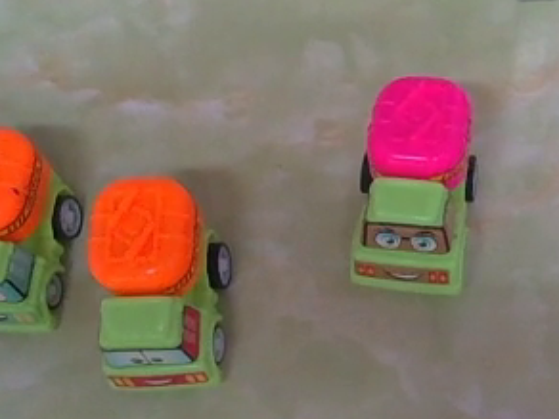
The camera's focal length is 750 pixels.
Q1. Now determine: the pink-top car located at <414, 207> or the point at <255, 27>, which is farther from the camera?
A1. The point at <255, 27>

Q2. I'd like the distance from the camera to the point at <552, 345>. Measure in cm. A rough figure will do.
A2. 19 cm

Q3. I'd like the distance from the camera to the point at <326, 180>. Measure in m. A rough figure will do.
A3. 0.22 m

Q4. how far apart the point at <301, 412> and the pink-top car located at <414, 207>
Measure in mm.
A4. 62 mm

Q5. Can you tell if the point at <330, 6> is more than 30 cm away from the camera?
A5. No

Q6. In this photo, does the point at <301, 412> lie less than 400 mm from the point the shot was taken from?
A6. Yes

